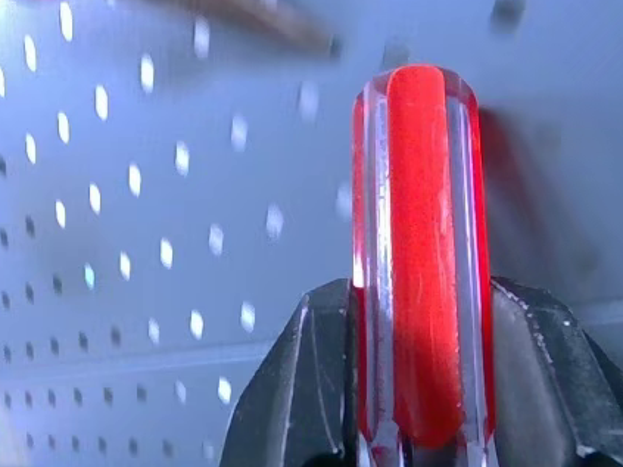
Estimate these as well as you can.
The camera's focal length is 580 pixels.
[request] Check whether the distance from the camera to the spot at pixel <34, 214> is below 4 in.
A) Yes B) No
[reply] B
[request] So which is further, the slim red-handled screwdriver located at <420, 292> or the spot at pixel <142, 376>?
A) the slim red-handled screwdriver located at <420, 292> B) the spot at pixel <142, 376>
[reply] B
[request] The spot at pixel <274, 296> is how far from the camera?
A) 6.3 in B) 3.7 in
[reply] A
